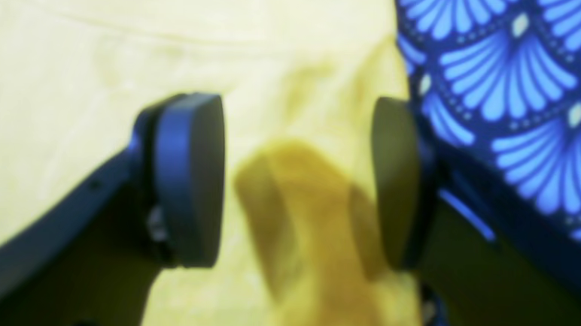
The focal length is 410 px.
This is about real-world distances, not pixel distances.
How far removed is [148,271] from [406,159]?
0.203 feet

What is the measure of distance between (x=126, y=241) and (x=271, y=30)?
83 mm

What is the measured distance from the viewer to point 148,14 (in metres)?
0.150

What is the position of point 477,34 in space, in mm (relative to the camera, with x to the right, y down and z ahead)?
(53, -37, 116)

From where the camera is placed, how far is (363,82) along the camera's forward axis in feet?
0.405

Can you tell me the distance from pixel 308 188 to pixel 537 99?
0.224 ft

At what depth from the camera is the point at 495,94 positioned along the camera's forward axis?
0.371 feet

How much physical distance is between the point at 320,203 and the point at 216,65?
0.193 feet

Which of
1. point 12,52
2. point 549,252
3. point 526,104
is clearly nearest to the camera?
point 549,252

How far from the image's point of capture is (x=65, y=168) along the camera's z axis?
0.503ft

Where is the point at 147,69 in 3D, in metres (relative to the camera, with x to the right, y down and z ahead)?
(-0.051, -0.034, 0.148)

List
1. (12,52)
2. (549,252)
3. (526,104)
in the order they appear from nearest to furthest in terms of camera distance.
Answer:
(549,252), (526,104), (12,52)

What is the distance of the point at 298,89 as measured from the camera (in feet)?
0.426

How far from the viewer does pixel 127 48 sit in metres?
0.151

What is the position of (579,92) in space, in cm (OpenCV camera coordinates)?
(7.6, -1.9, 10.7)

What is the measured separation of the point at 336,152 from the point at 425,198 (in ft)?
0.146

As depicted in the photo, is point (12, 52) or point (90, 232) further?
point (12, 52)

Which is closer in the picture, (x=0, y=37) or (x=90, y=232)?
(x=90, y=232)

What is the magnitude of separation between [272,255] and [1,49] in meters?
0.141

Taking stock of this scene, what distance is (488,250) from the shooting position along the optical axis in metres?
0.069

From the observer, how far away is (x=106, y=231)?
76mm

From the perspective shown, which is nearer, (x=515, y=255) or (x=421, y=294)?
(x=515, y=255)

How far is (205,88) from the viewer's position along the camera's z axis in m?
0.140
